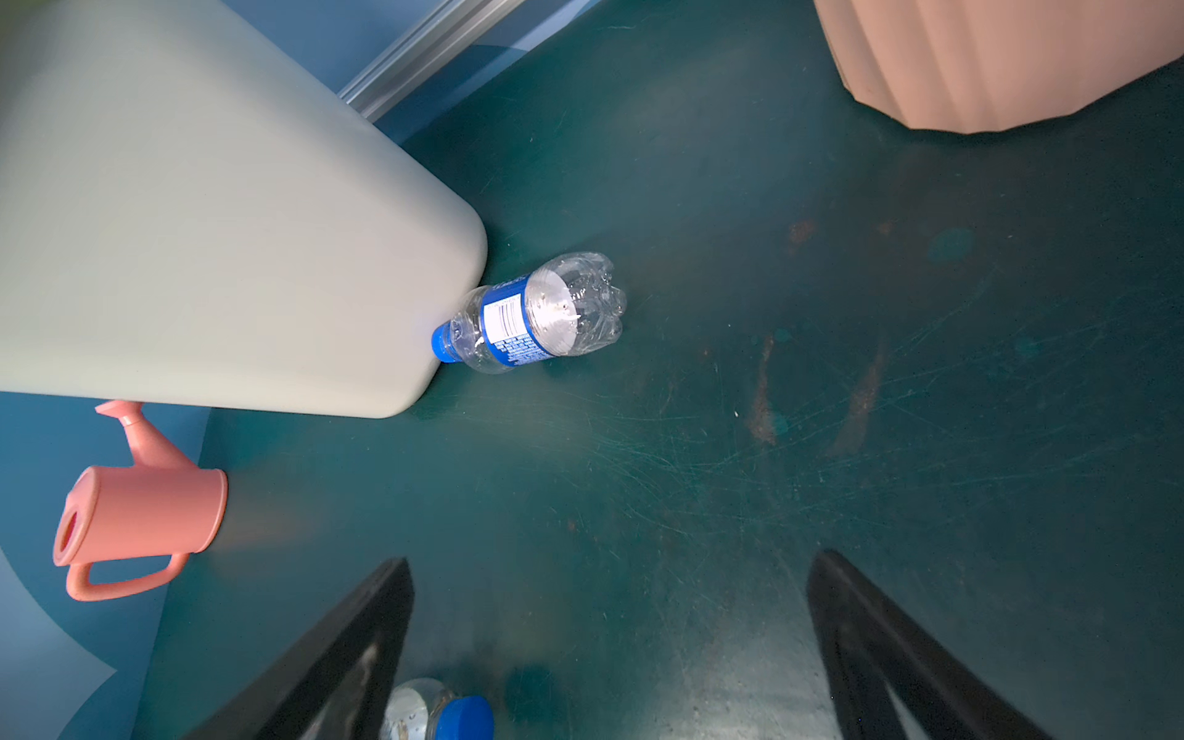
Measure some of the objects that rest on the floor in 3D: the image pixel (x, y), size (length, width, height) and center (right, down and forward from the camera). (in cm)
clear plastic bottle: [570, 305], [14.9, 5.3, 5.9], [-4.8, -2.5, 29.4] cm

